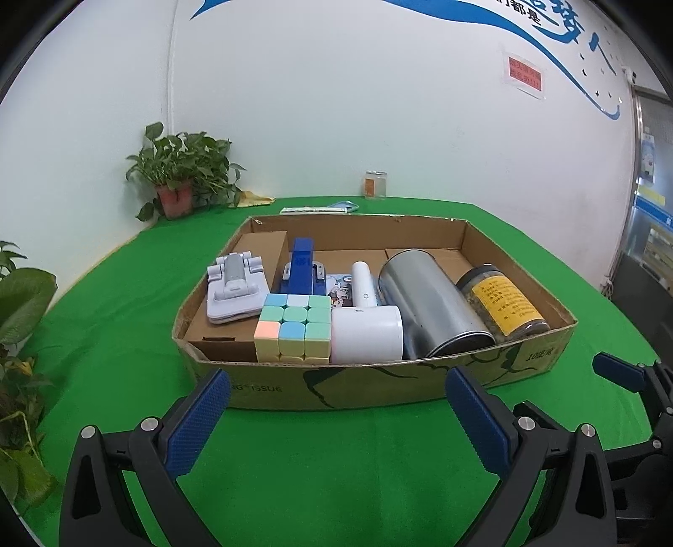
| spatial distance the shallow cardboard box at (370, 384) to the spot at pixel (465, 348) | 8.8 cm |
| the pale folding stand distance from viewpoint | 23.7 cm |
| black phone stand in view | nope |
| sensor-to-spot at pixel (352, 479) distance | 16.9 cm |
